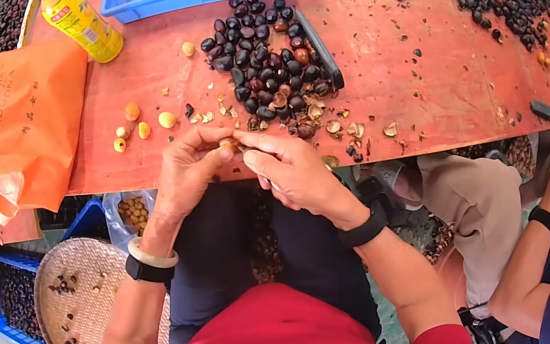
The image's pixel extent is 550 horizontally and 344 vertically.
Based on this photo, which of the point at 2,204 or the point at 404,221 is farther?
the point at 404,221

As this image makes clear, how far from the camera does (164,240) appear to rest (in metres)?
0.302

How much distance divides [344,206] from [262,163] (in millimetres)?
100

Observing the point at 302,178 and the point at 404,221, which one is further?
the point at 404,221

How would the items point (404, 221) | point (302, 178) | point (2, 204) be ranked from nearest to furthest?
point (302, 178) → point (2, 204) → point (404, 221)

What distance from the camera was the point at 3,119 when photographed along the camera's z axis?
0.300 meters

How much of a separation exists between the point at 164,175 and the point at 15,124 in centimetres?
32.8

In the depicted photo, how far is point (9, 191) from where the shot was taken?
28.2cm

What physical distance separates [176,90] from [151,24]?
15.4cm

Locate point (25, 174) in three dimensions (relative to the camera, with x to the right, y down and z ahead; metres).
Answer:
(-0.370, 0.014, 0.293)

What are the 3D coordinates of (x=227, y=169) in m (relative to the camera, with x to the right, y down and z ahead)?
(-0.066, -0.004, 0.381)

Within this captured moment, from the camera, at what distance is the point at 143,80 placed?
39.9 centimetres

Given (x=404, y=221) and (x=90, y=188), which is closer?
(x=90, y=188)

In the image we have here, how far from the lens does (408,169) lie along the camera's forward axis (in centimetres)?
71.9

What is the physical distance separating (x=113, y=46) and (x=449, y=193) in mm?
623

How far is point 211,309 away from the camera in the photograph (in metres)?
0.382

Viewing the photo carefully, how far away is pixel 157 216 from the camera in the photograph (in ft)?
0.964

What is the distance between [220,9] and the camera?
1.323 ft

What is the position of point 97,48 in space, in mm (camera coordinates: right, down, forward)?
(-290, -201, 356)

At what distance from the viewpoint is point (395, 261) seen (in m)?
0.288

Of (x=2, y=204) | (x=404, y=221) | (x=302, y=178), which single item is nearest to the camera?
(x=302, y=178)

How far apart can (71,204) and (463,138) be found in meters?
0.977

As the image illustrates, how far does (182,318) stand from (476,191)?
1.610 feet
